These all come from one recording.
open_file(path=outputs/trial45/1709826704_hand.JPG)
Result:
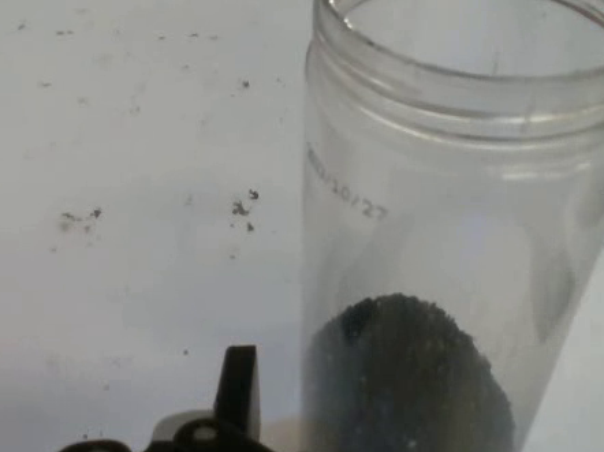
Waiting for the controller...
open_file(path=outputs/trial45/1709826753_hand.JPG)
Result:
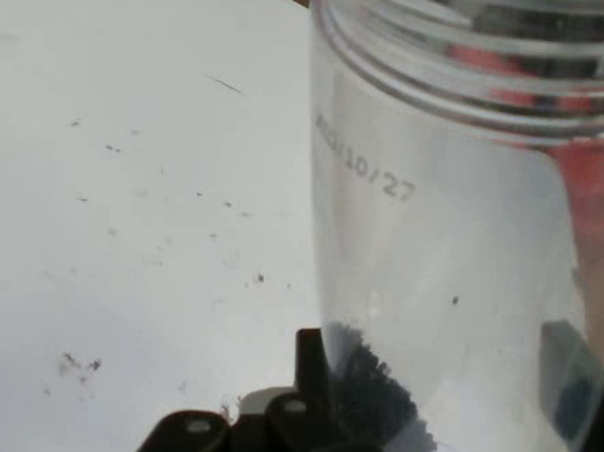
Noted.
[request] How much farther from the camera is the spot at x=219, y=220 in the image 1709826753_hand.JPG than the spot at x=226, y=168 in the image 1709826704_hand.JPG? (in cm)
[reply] 8.4
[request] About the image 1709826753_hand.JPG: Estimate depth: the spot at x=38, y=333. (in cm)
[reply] 36.2
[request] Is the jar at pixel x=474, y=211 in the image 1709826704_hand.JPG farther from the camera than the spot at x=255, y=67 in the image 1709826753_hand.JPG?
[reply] No.
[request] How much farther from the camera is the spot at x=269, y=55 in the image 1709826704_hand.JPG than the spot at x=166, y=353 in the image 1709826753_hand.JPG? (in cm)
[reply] 6.1
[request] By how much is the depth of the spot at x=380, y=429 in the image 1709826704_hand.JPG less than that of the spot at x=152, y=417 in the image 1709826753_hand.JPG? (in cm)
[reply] 15.9
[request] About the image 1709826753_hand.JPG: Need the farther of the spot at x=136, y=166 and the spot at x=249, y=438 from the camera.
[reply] spot at x=136, y=166
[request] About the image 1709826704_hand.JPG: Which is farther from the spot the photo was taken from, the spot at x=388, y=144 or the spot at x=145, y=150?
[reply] spot at x=145, y=150
